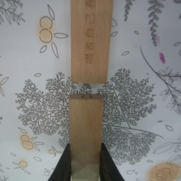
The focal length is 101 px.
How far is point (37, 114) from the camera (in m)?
0.093
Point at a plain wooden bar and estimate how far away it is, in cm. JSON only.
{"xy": [86, 125], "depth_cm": 7.8}
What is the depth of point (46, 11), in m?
0.073
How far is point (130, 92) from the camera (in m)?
0.086
